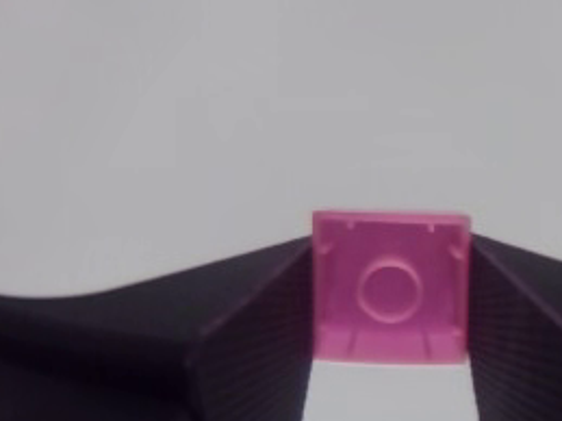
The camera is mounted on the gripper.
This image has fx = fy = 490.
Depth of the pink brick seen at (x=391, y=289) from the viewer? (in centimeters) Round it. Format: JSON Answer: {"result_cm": 10}
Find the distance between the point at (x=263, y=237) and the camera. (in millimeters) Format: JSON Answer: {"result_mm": 203}
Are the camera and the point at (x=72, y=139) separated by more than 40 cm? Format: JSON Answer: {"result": false}
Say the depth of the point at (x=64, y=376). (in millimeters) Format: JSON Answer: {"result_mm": 49}
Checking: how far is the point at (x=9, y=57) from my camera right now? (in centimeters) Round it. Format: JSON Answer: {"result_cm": 24}
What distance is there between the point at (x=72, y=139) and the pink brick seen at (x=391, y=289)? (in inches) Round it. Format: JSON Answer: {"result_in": 7}
